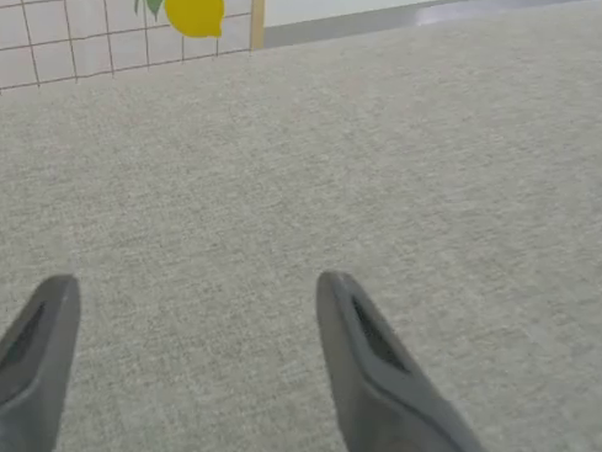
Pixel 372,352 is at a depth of 92 millimetres.
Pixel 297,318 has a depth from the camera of 159 millimetres.
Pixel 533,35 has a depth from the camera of 350 millimetres.
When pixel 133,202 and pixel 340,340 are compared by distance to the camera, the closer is pixel 340,340.
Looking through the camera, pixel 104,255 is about 171 millimetres away.
